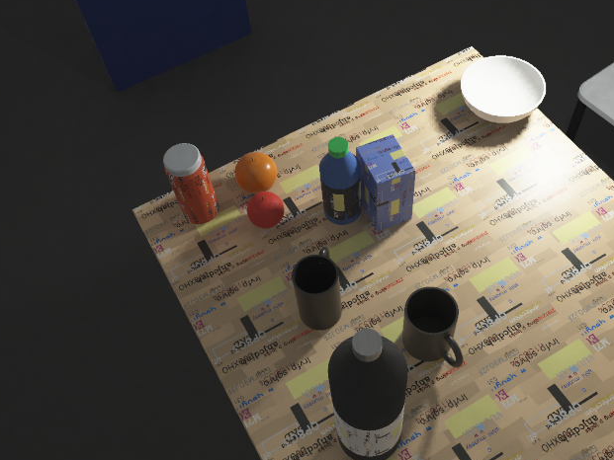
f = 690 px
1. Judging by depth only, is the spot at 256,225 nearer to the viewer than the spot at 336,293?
No.
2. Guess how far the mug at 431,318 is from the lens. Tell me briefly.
Roughly 103.3 centimetres from the viewpoint.
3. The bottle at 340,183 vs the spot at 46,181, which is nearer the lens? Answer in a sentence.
The bottle at 340,183 is closer to the camera.
